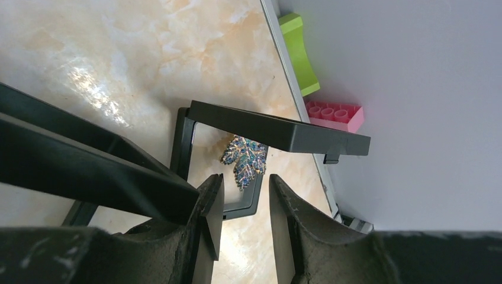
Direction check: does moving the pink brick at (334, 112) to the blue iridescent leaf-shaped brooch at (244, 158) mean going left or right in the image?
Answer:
left
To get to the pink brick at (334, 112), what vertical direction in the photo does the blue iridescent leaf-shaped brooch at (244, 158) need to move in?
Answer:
up
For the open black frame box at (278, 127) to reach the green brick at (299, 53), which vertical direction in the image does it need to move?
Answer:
up
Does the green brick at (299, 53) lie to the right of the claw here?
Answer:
Yes
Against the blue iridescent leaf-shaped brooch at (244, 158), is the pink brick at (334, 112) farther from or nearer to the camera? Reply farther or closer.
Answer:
farther
